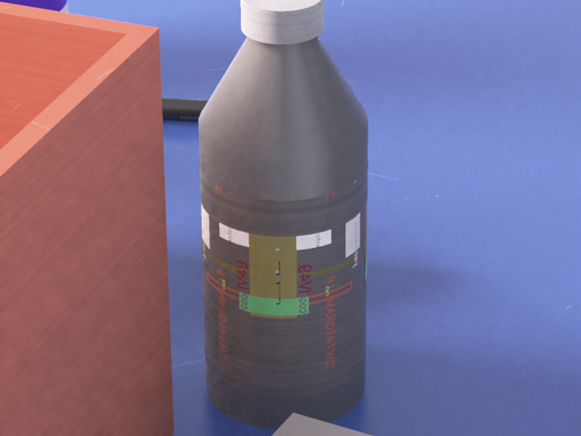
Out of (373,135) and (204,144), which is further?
(373,135)

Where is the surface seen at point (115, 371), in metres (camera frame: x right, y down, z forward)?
(-0.062, 0.055, 0.838)

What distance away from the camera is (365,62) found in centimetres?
119.1

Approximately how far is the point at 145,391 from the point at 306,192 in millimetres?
95

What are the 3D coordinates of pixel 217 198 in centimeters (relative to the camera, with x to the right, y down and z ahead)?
(-2.7, -0.7, 86.9)

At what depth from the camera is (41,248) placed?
0.76m

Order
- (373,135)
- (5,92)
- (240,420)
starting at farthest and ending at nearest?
(373,135) → (240,420) → (5,92)

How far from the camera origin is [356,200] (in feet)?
2.87

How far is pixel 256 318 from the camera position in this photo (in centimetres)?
88.3

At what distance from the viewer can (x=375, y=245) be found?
1.03 m

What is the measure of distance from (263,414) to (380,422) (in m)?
0.05

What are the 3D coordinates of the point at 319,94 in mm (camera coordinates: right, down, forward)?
(11, -44, 852)

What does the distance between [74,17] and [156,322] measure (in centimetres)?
11.8

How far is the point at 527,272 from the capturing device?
100.8 cm

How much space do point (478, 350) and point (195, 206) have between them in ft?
0.56

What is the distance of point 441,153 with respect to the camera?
1104mm

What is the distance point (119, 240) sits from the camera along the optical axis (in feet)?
2.69

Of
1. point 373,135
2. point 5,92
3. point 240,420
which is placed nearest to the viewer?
point 5,92

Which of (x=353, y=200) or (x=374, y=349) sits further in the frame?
(x=374, y=349)

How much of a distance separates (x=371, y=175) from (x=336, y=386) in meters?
0.20

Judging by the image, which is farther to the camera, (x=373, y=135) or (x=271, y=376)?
(x=373, y=135)

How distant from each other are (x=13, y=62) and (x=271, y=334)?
0.465 feet

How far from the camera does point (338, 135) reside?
2.806 ft
